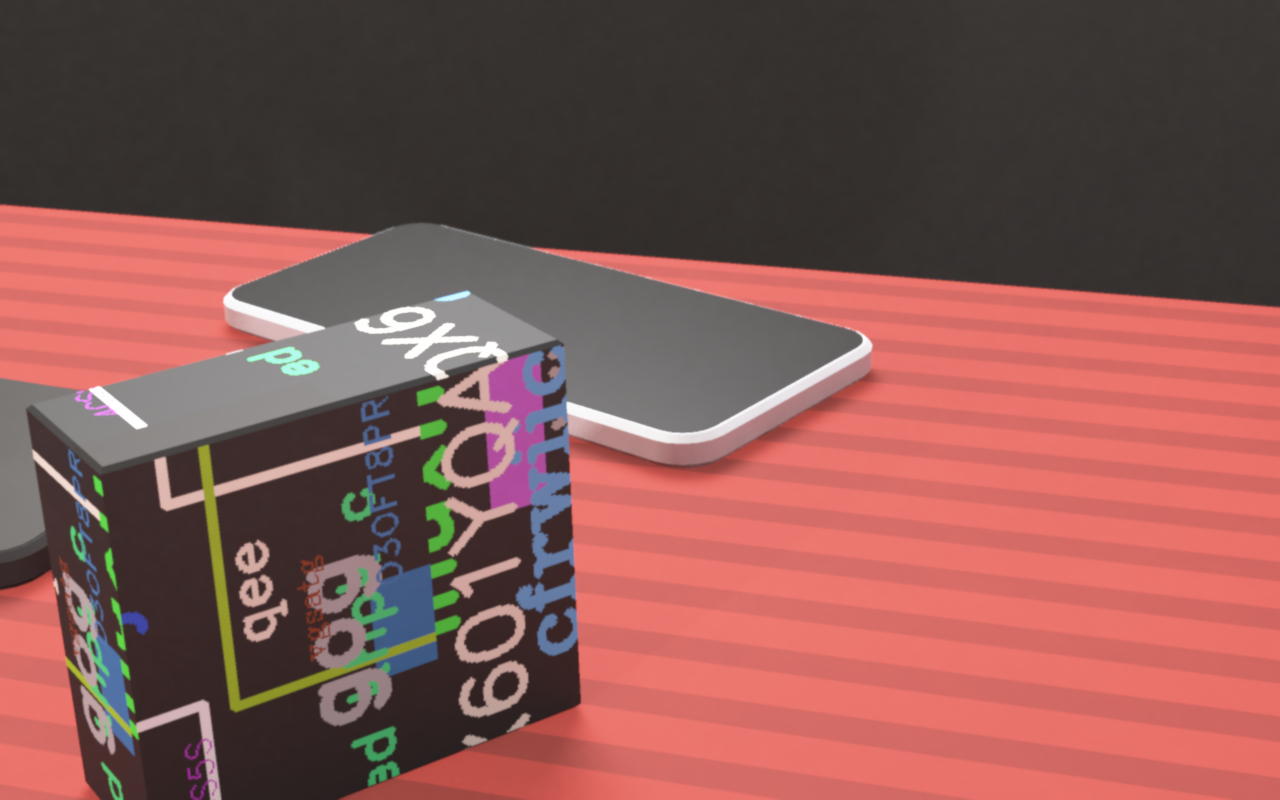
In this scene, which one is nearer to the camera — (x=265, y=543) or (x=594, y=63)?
(x=265, y=543)

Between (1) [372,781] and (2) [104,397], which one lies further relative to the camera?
(1) [372,781]

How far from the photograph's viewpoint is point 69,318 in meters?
0.546

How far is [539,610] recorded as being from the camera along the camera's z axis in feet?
1.155

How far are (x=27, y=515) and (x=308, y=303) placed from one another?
12.3cm

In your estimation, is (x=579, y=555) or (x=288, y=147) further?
(x=288, y=147)

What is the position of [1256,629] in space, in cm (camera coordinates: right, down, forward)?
(11.2, 4.2, 38.2)

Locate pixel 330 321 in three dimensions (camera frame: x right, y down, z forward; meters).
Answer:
(-0.076, -0.019, 0.516)

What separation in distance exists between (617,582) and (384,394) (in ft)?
0.324

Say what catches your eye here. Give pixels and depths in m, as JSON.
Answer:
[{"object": "phone", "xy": [613, 328], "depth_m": 0.506}]

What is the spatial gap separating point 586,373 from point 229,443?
0.180m

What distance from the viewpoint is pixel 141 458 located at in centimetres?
30.1

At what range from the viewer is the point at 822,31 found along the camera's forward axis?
2.915 feet

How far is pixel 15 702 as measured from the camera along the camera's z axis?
372mm

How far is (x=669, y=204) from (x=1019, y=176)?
0.514ft

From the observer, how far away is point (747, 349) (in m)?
0.491

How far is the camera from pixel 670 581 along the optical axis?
0.406m

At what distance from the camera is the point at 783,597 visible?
39.8 cm
